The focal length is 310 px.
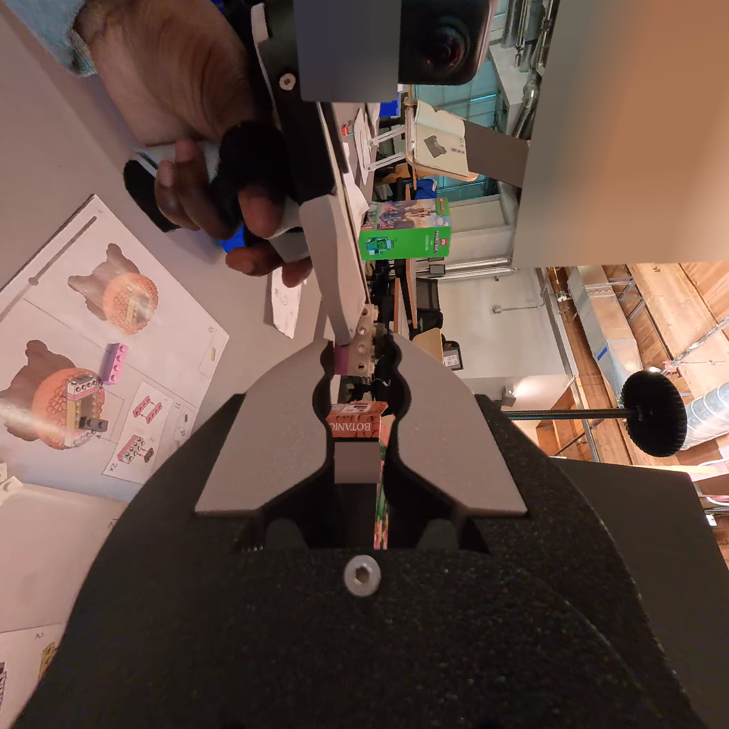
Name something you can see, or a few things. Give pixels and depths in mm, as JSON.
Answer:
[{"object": "open instruction booklet", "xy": [102, 347], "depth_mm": 234}, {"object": "green box", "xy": [406, 232], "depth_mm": 845}, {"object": "thin rod", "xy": [577, 415], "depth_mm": 1531}]

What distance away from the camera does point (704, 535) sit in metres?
0.396

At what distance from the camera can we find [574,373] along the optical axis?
4.487 metres

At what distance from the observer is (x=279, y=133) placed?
0.394ft

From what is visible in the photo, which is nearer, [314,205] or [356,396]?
[314,205]

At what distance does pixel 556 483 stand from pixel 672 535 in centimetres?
51.6

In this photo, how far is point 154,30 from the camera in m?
0.118

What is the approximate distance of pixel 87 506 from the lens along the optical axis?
0.715ft

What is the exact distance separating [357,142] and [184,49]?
39.06 inches

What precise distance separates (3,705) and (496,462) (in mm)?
309

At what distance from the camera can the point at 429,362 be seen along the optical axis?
0.353 ft

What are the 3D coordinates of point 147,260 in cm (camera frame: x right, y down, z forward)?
(-19.4, -9.3, 27.4)

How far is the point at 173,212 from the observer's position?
15.4 centimetres

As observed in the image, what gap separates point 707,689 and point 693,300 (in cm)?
389.2

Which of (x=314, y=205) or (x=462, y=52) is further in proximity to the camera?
(x=462, y=52)

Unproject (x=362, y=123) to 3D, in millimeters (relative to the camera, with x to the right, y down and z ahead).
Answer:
(-8, -807, 1024)

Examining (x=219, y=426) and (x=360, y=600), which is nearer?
(x=360, y=600)

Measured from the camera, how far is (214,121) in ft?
0.422
